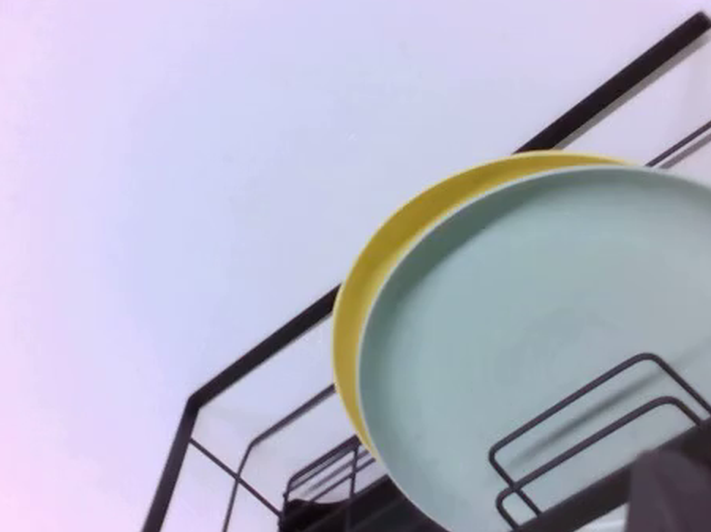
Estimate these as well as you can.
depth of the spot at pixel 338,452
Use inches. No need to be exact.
I'd estimate 25 in.
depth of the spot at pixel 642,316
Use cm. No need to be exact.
It's about 42 cm away.
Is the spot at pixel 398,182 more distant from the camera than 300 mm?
yes
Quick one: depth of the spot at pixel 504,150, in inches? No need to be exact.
Maybe 20 in.
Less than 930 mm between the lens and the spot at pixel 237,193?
yes
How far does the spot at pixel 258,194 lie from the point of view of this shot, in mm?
Approximately 549 mm.
